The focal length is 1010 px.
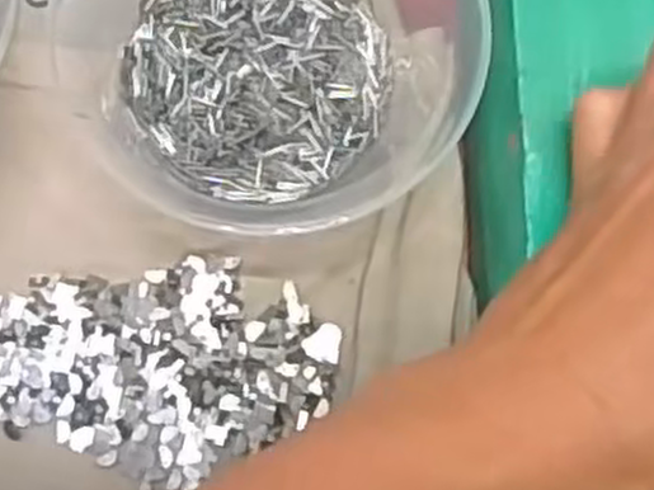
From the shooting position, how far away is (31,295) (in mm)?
301

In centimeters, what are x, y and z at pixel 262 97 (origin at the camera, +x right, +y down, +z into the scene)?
(-2.1, -4.7, 31.5)

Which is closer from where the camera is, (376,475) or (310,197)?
(376,475)

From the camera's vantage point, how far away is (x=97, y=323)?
0.984 ft

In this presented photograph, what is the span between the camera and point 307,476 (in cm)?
22.8

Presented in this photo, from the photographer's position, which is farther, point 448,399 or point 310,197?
point 310,197

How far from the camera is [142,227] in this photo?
0.306 metres

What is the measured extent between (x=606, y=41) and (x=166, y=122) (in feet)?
0.426

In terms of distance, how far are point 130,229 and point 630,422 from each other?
154mm

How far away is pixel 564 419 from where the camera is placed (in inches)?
8.61

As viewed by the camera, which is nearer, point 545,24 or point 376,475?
point 376,475

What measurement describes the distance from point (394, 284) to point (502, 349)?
80mm

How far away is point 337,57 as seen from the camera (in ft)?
1.051

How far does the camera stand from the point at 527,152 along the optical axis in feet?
0.942

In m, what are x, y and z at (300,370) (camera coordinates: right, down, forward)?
(-0.009, 0.037, 0.306)

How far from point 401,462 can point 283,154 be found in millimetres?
118

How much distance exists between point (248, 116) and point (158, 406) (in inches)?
3.66

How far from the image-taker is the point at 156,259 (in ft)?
1.003

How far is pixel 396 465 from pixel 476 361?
0.099 ft

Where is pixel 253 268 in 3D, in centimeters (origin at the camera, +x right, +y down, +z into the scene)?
(-2.3, 0.7, 31.1)

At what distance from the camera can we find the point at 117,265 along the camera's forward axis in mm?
306
